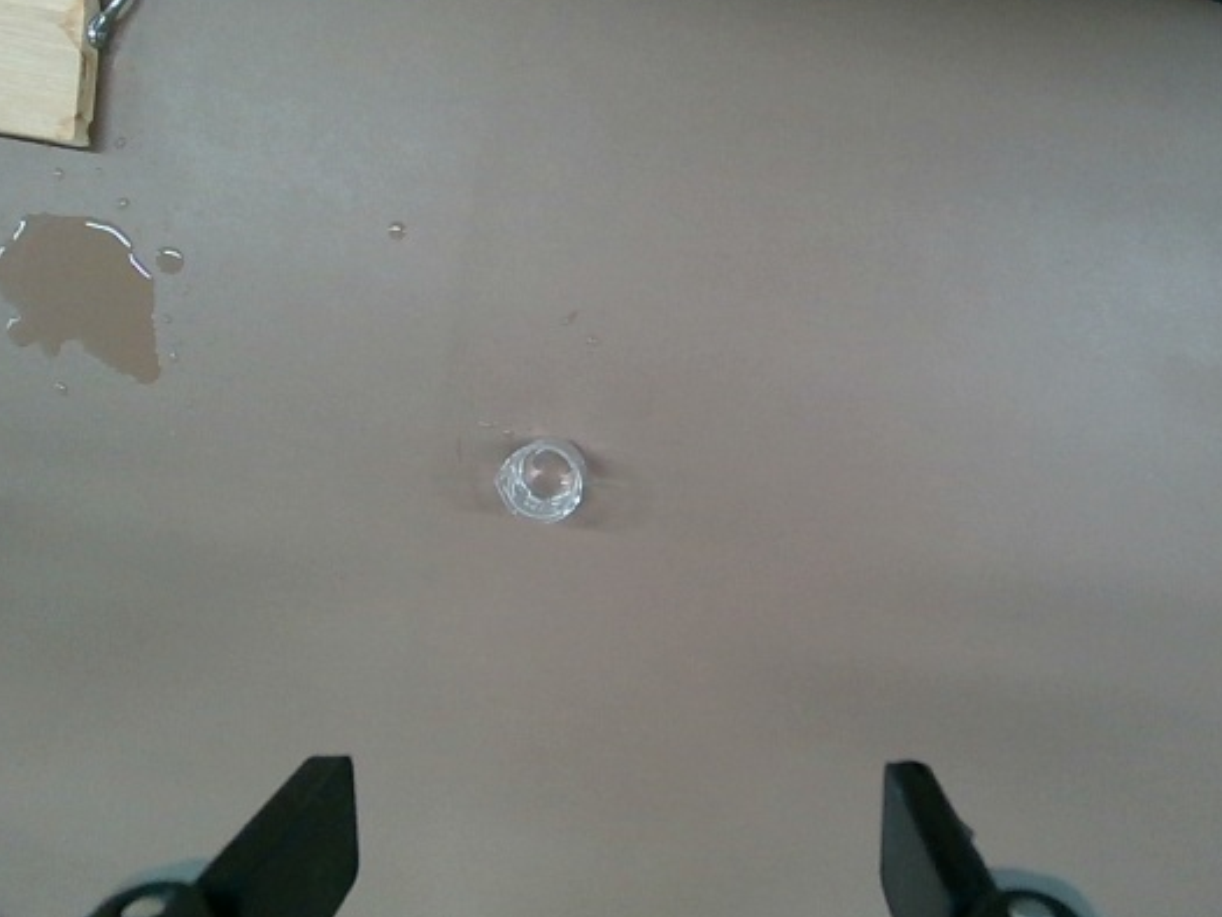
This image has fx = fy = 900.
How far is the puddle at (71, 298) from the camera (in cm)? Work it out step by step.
Actual size ≈ 8.9 cm
Endpoints: (55, 354), (94, 222)
Size in pixels = √((94 − 55)² + (354 − 222)²) = 138 px
Distance = focal length × actual size / size in pixels = 900 × 8.9 / 138 = 58.0 cm
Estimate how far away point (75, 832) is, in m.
0.62
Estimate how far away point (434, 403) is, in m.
0.59
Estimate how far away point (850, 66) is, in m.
0.56
